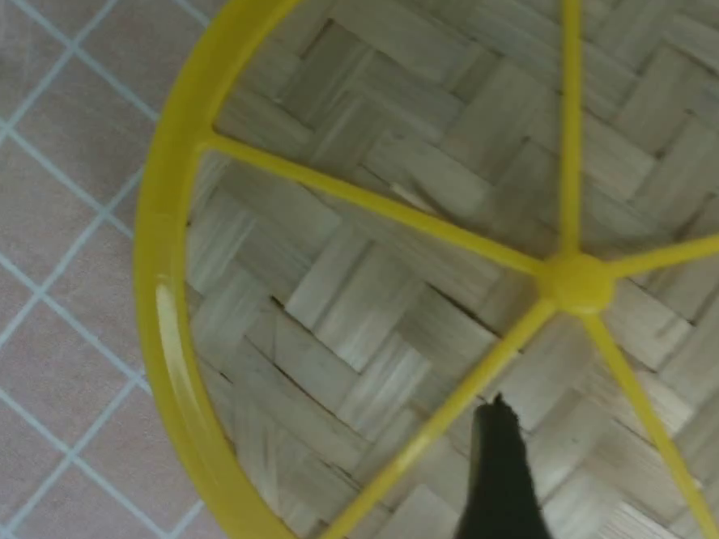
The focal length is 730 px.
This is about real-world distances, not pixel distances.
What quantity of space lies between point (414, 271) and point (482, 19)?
0.241 ft

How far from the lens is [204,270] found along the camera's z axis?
0.21 meters

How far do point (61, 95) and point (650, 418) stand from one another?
0.773 ft

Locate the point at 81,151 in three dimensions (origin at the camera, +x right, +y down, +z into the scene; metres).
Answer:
(-0.107, -0.045, 0.283)

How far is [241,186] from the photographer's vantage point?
20.7 centimetres

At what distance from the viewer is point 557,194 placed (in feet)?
0.67

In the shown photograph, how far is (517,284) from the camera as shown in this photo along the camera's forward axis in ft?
0.66

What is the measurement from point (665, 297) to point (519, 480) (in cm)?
12.7

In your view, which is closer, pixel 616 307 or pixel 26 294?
pixel 616 307

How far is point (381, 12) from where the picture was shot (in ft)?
0.69

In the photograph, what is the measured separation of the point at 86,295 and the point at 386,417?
141 millimetres

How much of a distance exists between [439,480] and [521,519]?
0.383 feet

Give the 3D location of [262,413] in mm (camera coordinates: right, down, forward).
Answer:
(-27, 40, 204)

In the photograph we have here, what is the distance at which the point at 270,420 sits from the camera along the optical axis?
0.20 m

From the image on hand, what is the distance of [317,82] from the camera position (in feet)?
0.69

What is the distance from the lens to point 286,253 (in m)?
0.20

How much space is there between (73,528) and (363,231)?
174mm

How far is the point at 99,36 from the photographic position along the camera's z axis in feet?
0.93

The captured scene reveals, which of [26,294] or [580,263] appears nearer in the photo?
[580,263]

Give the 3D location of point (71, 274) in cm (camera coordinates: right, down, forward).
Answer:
(-11.1, 0.2, 28.2)
